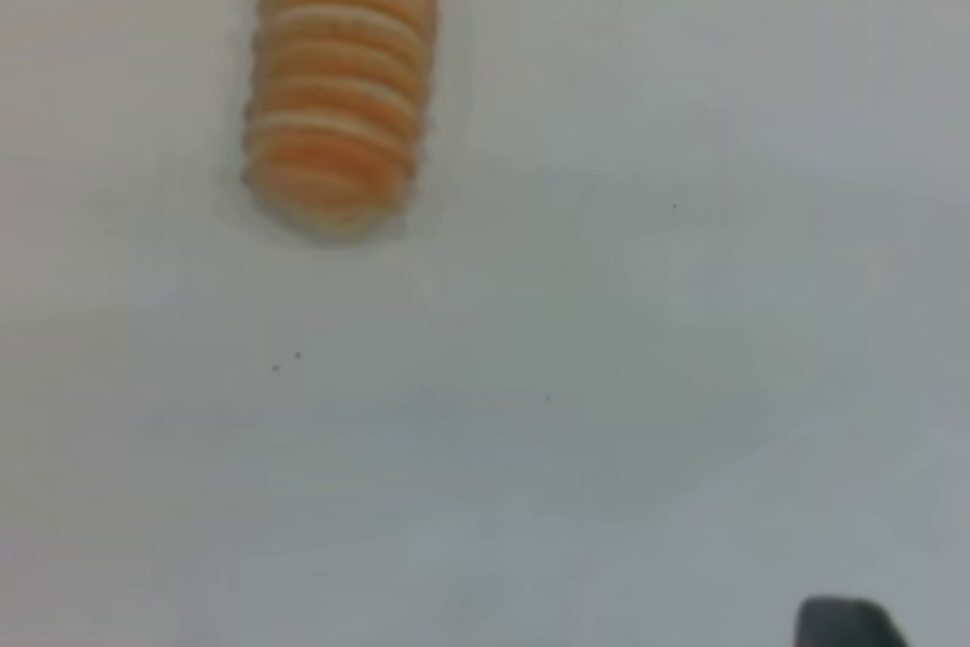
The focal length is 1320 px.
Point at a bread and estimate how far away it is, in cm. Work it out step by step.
Location: (345, 35)
Edges: (255, 45), (430, 66)
Apparent size = √((430 - 255)² + (66 - 45)²) = 176 px
True size ≈ 6.3 cm
Distance from the camera = focal length · true size / apparent size = 1320 · 6.3 / 176 = 47.2 cm
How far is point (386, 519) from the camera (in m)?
0.436
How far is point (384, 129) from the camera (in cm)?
46.1
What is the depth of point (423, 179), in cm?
49.6
